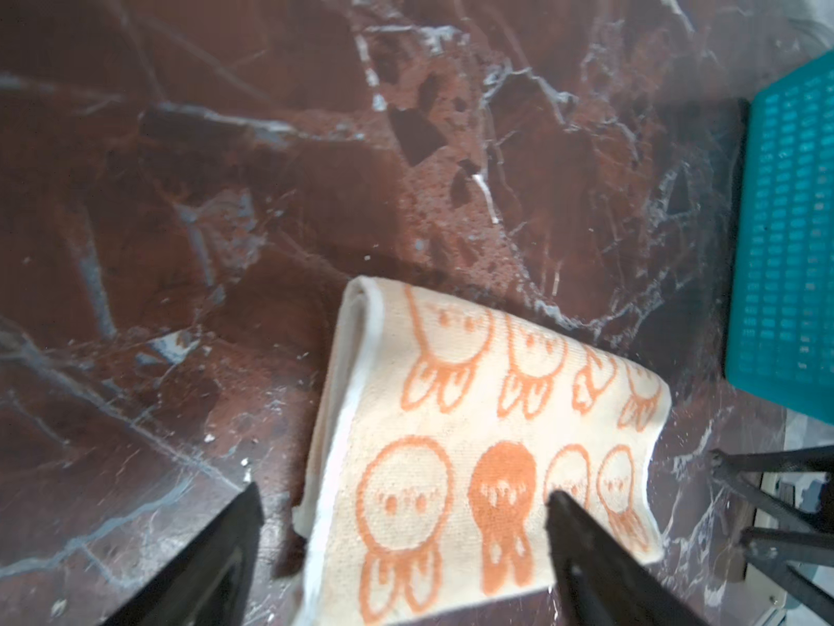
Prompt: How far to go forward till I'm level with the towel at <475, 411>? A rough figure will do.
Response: The towel at <475, 411>: 7 centimeters.

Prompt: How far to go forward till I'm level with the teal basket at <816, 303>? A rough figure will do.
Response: Around 20 centimeters forward.

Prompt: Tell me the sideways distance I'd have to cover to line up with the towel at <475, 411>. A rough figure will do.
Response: Estimate: 4 centimeters right.

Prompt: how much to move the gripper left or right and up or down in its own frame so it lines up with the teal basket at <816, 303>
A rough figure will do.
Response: It's 36 centimeters right and 4 centimeters down.

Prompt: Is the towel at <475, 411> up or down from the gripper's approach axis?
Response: Go down.

